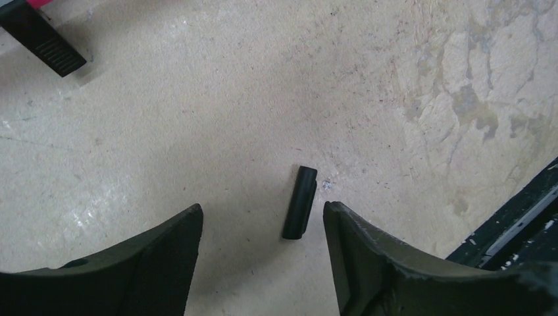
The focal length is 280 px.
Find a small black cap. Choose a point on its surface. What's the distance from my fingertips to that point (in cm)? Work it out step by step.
Where the fingertips would meet: pixel (268, 207), depth ~ 14.8 cm
Small black cap: pixel (299, 203), depth ~ 16.4 cm
Forward = object depth - fingertip depth = 16.4 - 14.8 = 1.6 cm
Right of the fingertips ~ 1.7 cm
Down from the fingertips ~ 0.0 cm
Straight-line distance = sqrt(forward**2 + right**2 + down**2) = sqrt(1.6**2 + 1.7**2 + 0.0**2) = 2.3 cm
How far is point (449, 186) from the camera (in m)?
0.199
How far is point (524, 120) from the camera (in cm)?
21.8
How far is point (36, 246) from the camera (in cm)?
13.2
